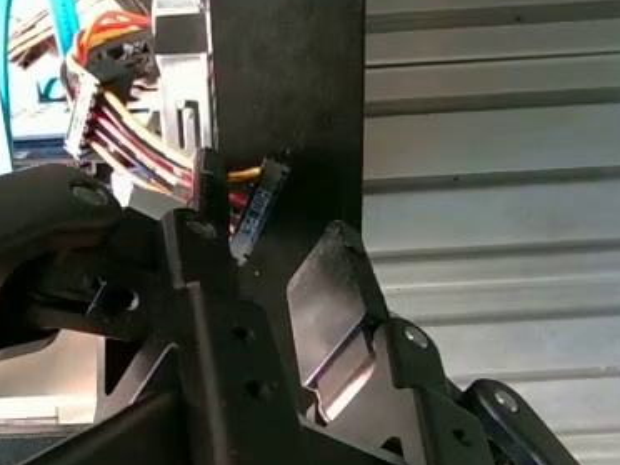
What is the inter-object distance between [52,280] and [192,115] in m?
0.068

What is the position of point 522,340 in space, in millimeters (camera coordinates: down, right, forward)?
(63, 121, 395)

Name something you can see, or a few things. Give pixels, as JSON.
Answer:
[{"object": "cable plug", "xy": [250, 202]}]

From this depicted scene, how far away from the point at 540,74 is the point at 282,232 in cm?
22.6

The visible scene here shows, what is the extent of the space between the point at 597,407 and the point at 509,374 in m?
0.062

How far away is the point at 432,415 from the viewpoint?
3.94 inches

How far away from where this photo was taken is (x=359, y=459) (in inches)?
3.56

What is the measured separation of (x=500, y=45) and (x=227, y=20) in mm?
221

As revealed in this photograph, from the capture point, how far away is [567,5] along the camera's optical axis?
1.097ft

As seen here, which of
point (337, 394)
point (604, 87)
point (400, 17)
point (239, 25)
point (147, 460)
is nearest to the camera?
point (147, 460)

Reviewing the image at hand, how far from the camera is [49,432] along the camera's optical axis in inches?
7.06

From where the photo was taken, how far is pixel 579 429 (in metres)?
0.420

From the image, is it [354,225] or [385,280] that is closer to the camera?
[354,225]

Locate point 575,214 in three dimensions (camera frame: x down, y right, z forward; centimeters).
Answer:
(-0.9, 14.0, 37.1)

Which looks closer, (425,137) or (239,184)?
(239,184)

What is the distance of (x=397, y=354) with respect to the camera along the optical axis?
117 millimetres

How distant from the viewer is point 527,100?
34.7 centimetres

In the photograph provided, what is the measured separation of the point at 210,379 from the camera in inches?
3.15
